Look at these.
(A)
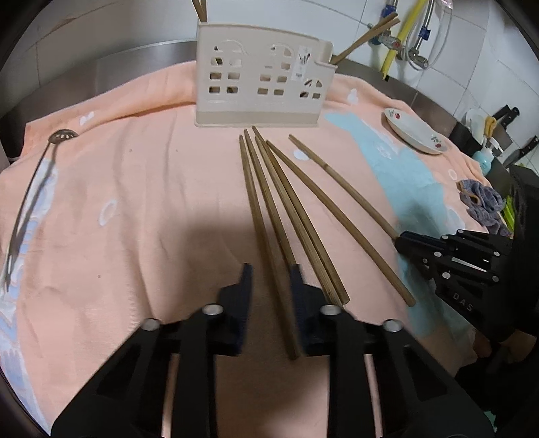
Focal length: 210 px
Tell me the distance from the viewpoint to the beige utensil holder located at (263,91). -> Around 9.2 in.
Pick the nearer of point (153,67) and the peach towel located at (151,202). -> The peach towel located at (151,202) is nearer.
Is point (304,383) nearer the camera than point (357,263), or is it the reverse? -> Point (304,383) is the nearer one.
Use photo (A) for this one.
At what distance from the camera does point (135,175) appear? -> It's roughly 6.9 in from the lens.
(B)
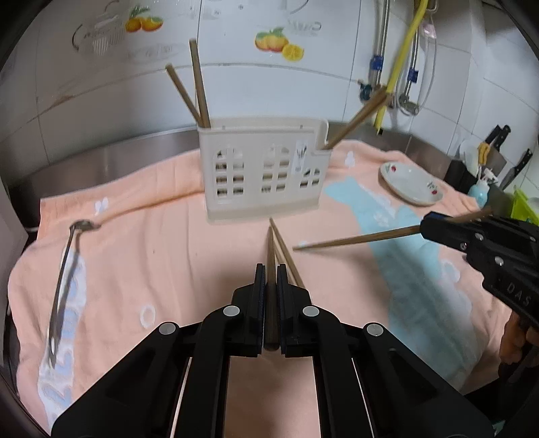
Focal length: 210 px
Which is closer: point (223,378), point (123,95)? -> Closer: point (223,378)
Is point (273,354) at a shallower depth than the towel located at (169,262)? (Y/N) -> Y
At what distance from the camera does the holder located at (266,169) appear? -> The holder located at (266,169) sits about 10.6 in away.
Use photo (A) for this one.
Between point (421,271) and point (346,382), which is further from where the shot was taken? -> Point (421,271), it's more distant.
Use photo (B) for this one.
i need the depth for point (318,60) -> Somewhere near 12.6 in.
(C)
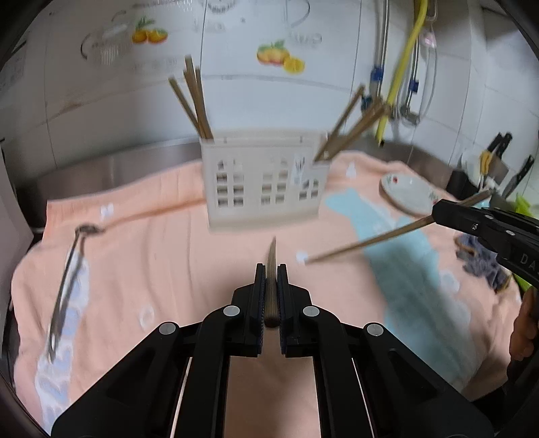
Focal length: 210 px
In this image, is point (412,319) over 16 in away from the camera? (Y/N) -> N
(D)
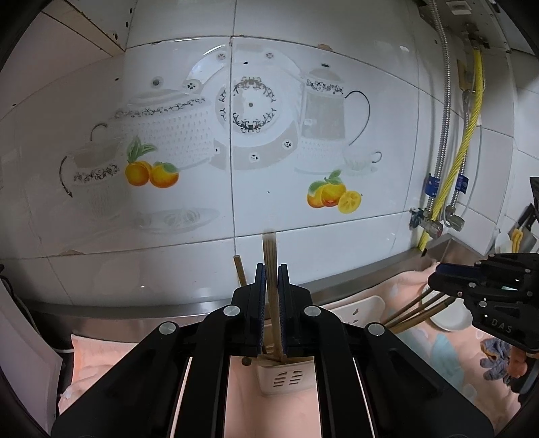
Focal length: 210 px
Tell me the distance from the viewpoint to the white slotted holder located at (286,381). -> I'd estimate 8.4 in.
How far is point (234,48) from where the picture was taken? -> The camera is 6.6 in from point (234,48).
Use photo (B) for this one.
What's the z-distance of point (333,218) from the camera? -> Its depth is about 13.4 in.
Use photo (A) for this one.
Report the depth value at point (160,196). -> It's about 6.5 in away.
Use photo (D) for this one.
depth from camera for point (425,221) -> Depth: 13.8 in.
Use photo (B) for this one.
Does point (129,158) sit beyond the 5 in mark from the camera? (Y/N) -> Y
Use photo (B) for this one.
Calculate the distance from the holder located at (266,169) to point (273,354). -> Looks like 8.6 in.
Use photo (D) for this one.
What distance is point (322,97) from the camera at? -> Approximately 8.7 in.
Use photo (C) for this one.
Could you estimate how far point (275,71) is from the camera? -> 12.5 in.
